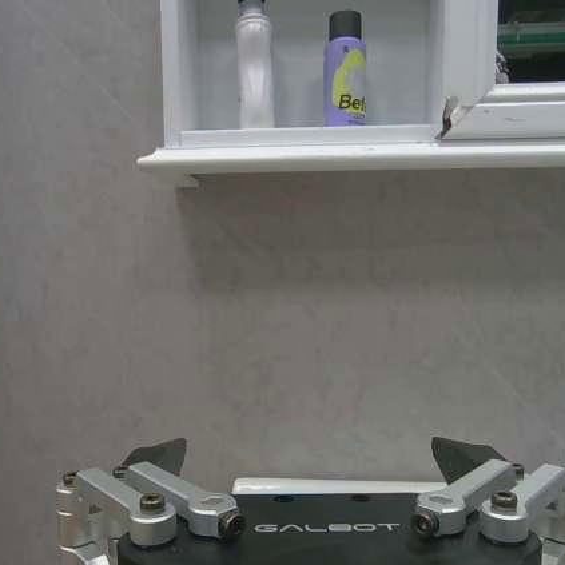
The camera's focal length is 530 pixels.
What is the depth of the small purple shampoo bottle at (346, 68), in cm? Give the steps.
True span ≈ 4.1 cm
Endpoints: (325, 68), (365, 68)
Span in the image = 365 - 325 = 40 px
Depth = focal length × true span / span in the image = 530 × 4.1 / 40 = 54.3 cm
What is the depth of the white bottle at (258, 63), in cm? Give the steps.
True span ≈ 3.5 cm
Endpoints: (239, 64), (272, 63)
Span in the image = √((272 - 239)² + (64 - 63)²) = 33 px
Depth = focal length × true span / span in the image = 530 × 3.5 / 33 = 56.2 cm
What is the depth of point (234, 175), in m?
0.624
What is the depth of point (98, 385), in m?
0.674
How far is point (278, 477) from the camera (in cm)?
66.6
